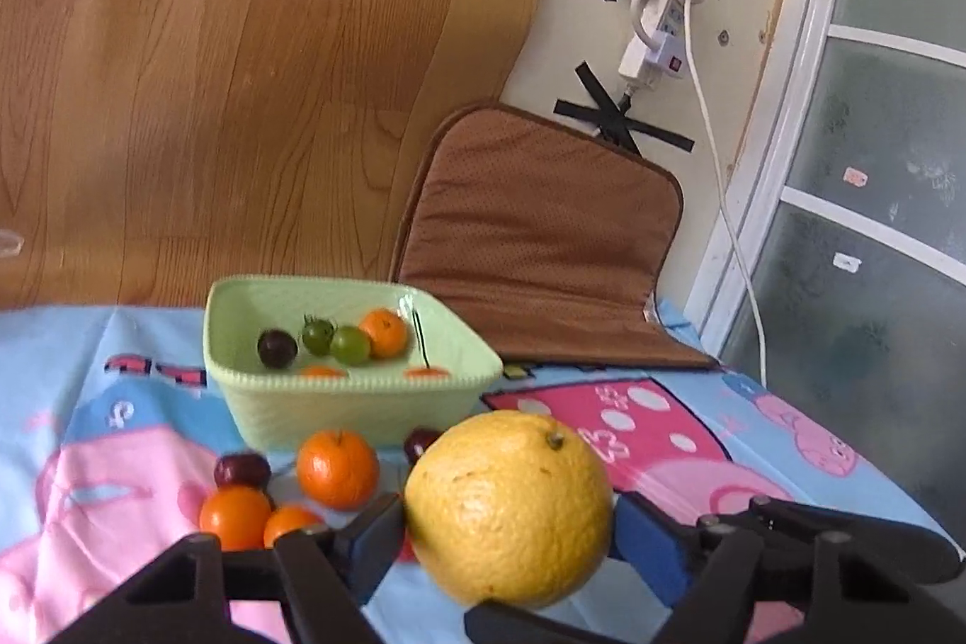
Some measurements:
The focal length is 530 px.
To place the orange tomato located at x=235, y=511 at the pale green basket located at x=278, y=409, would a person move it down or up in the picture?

up

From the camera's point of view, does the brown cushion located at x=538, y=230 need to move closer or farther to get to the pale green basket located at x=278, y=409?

closer

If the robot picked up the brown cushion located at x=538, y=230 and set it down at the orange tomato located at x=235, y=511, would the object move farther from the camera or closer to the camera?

closer

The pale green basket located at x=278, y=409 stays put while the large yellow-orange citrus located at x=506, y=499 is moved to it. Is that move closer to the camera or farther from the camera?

farther

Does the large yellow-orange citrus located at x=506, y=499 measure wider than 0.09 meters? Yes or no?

no

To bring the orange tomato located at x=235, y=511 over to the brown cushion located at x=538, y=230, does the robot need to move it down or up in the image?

up

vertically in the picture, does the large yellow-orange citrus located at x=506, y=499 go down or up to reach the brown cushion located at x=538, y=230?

up

